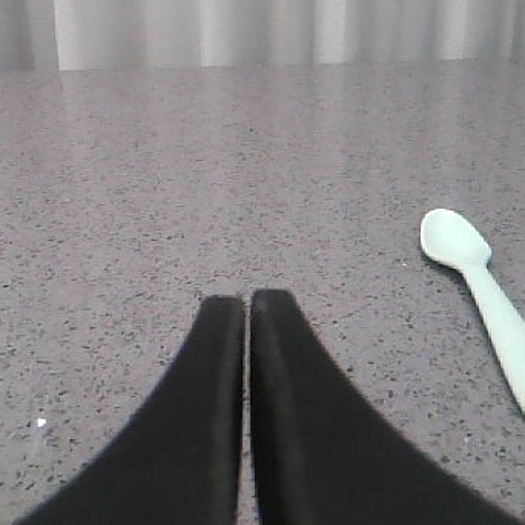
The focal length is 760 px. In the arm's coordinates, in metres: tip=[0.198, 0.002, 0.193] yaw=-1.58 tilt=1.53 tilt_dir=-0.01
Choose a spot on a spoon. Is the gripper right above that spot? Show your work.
Spoon: pixel (504, 336)
Going straight down, the gripper lands: below the image
Offset right in the image ≈ 0.107 m
Offset up in the image ≈ 0.152 m
Image right, in the arm's axes = (cos(yaw), sin(yaw)) = (cos(-1.58), sin(-1.58)) = (-0.009, -1.000)
Image up, in the arm's axes = (-sin(yaw), cos(yaw)) = (1.000, -0.009)
Move = offset right · image right + offset up · image up = 0.107 · (-0.009, -1.000) + 0.152 · (1.000, -0.009) = (0.151, -0.108) m
New position = tip + move = (0.198, 0.002) + (0.151, -0.108) = (0.349, -0.106) m
Distance to move = √(0.151² + (-0.108)²) = 0.186 m
Lined up (within 0.02 m)? 0.186 ≥ 0.02, so no
